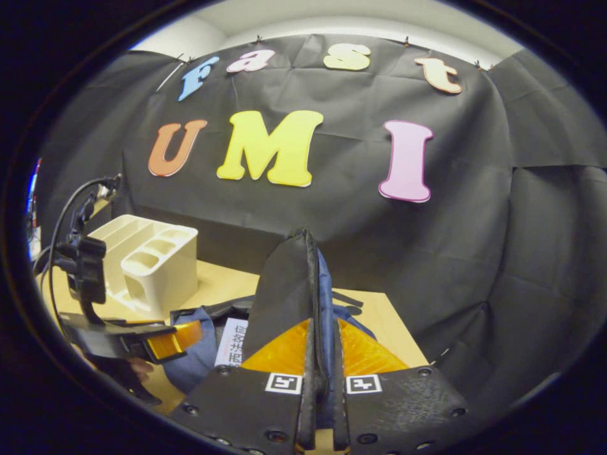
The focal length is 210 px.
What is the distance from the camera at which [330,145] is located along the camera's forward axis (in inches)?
23.91

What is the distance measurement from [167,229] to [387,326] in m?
0.675

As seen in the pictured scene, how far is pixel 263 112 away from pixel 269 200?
386 mm

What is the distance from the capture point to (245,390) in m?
0.050

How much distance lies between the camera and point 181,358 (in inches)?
9.28

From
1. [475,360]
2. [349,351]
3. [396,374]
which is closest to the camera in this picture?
[396,374]

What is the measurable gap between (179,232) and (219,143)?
0.431 meters

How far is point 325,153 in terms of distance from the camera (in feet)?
2.007

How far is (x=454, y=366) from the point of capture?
0.499 metres

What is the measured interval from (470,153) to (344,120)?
44.2cm

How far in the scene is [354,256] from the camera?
0.630 meters

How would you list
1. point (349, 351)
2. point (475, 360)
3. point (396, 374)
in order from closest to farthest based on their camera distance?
point (396, 374), point (349, 351), point (475, 360)

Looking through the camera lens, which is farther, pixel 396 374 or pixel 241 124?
pixel 241 124

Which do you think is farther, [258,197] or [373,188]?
[258,197]

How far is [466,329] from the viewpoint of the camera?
1.754 feet

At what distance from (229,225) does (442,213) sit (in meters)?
0.695

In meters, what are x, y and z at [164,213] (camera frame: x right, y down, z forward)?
(-0.585, -0.080, 0.724)

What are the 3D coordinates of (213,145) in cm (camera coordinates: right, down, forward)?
(-35.4, -36.7, 69.9)

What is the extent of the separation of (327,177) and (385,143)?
0.224 m

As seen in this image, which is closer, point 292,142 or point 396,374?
point 396,374

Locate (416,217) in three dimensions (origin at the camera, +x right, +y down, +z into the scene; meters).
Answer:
(0.338, -0.043, 0.559)

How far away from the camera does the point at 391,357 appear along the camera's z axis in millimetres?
74

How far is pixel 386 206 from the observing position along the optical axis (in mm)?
573
